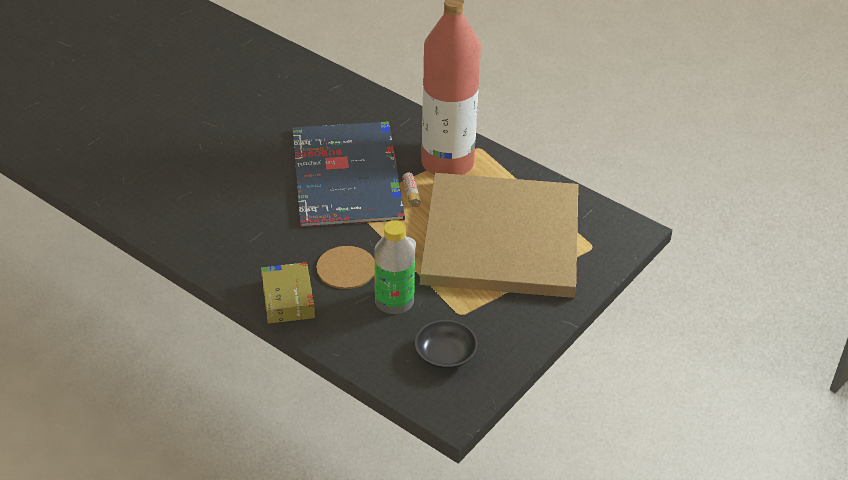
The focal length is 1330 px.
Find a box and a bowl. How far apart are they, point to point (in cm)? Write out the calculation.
Box: pixel (287, 292), depth ≈ 193.6 cm
Bowl: pixel (446, 343), depth ≈ 190.4 cm
Difference in the image plane ≈ 24.3 cm
Depth difference = 193.6 - 190.4 = 3.2 cm
Distance = √(difference in the image plane² + depth difference²) = √(24.3² + 3.2²) = 24.5 cm
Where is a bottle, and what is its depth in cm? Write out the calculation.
Location: (394, 270)
Opposite edges: (374, 267), (414, 267)
Span in pixels = 414 - 374 = 40 px
True span ≈ 5.7 cm
Distance from the camera = focal length × true span / span in pixels = 1330 × 5.7 / 40 = 189.5 cm
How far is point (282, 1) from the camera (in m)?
3.616
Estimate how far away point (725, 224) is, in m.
2.994
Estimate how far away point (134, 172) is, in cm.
217.0
